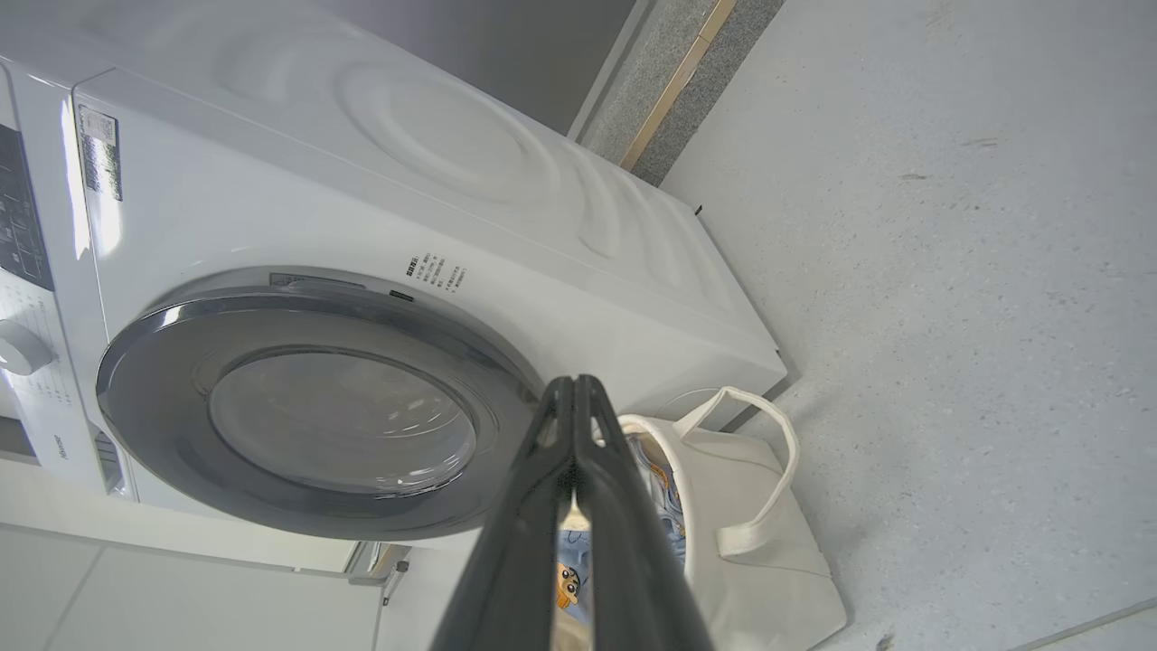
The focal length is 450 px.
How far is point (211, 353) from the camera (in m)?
0.412
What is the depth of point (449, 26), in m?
1.044
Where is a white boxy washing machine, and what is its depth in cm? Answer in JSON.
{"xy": [323, 254], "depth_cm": 36.9}
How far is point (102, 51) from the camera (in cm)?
31.2
